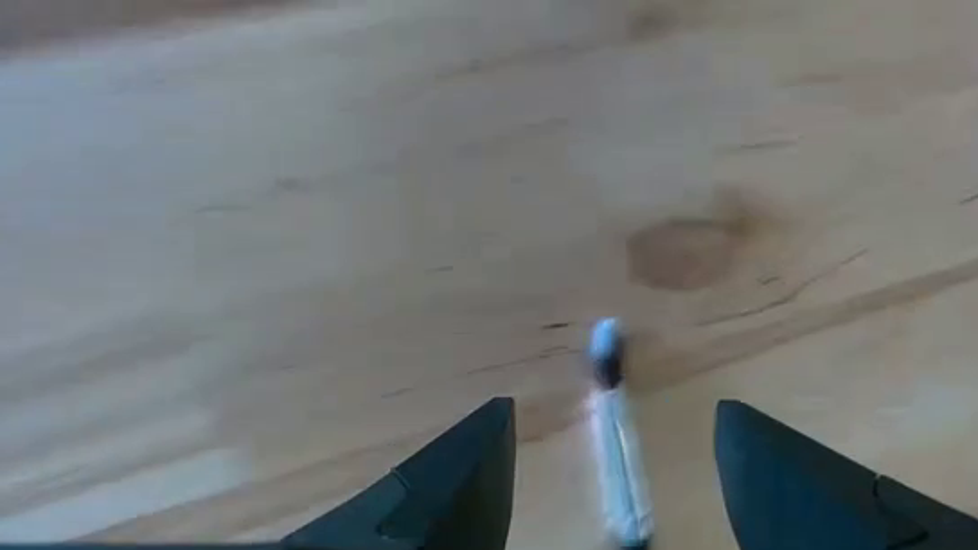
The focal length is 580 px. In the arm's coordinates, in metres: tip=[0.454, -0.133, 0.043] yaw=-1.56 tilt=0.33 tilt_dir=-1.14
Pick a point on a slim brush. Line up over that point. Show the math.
Slim brush: pixel (615, 448)
Spot straight below the gripper: (584, 389)
Gap right in the picture ≈ 0.008 m
Gap up in the picture ≈ -0.016 m
Picture right, in the arm's axes = (cos(yaw), sin(yaw)) = (cos(-1.56), sin(-1.56)) = (0.011, -1.000)
Picture up, in the arm's axes = (-sin(yaw), cos(yaw)) = (1.000, 0.011)
Move = gap right × picture right + gap up × picture up = 0.008 × (0.011, -1.000) + (-0.016) × (1.000, 0.011) = (-0.016, -0.008) m
Target = tip + move = (0.454, -0.133) + (-0.016, -0.008) = (0.438, -0.141) m
Distance to move = √((-0.016)² + (-0.008)²) = 0.018 m
Already lined up (within 0.02 m)? 0.018 < 0.02, so yes
